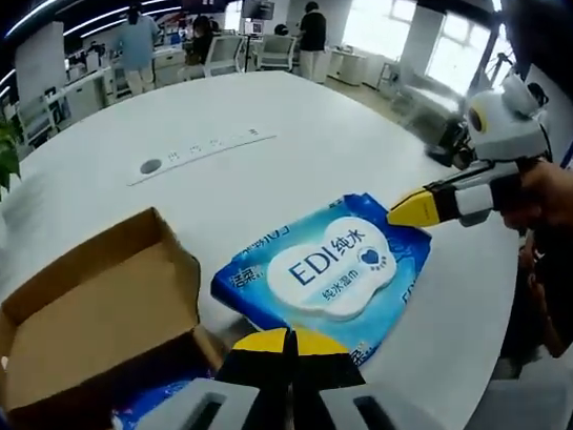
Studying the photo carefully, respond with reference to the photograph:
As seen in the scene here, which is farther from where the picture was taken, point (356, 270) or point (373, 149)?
point (373, 149)

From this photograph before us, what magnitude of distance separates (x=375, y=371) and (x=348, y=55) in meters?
4.451

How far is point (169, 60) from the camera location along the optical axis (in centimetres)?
184.4

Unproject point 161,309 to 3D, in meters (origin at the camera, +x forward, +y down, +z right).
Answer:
(0.120, 0.061, -0.083)

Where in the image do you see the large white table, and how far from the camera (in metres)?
(291, 121), 0.491 metres

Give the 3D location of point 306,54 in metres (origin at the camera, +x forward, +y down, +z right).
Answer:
(2.609, -2.363, 0.272)

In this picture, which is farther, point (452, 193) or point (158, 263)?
point (158, 263)

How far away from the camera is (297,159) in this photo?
1.245 feet

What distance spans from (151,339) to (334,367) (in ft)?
0.335

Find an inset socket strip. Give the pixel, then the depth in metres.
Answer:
(203,151), 0.367 metres

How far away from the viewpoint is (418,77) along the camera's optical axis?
9.223 ft

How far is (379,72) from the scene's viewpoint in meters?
3.371

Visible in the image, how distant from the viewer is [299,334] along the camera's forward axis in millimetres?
93

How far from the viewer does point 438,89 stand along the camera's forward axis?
2.651 m

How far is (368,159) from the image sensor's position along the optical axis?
1.381 ft

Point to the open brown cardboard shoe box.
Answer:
(93,314)

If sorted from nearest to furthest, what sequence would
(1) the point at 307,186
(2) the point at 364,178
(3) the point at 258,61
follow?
(1) the point at 307,186 → (2) the point at 364,178 → (3) the point at 258,61

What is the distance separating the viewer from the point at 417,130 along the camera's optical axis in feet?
6.289

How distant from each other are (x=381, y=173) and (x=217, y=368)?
1.320 ft

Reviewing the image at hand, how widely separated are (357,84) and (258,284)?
4571 millimetres
